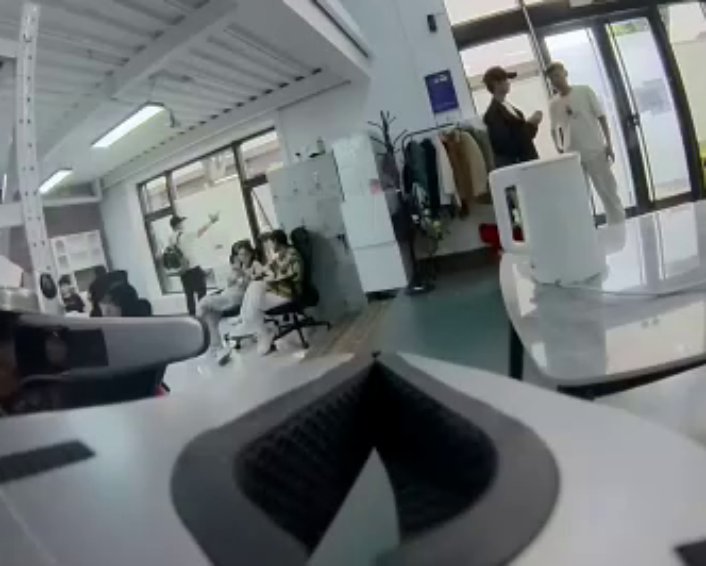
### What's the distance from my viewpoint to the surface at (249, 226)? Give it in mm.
Looks like 4729mm.

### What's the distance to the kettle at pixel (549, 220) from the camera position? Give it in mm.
566mm, roughly.

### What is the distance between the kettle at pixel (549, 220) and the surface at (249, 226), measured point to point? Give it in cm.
Straight line: 465.5cm.

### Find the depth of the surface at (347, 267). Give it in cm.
The surface at (347, 267) sits about 368.5cm away.

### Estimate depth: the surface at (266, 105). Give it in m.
I'd estimate 3.759m.

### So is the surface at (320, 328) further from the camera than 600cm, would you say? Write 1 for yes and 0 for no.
0

